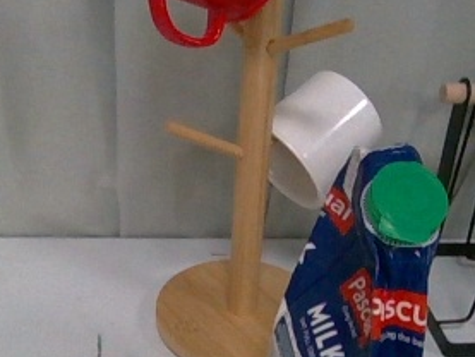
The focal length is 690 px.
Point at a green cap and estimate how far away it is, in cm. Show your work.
Location: (407, 196)
Edges: (366, 202), (446, 202)
Size in the image = 446 - 366 = 80 px
Actual size ≈ 3.0 cm
Distance = focal length × actual size / size in the image = 690 × 3.0 / 80 = 25.9 cm
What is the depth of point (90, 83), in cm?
50.2
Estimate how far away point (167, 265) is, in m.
0.572
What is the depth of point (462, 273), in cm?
56.6
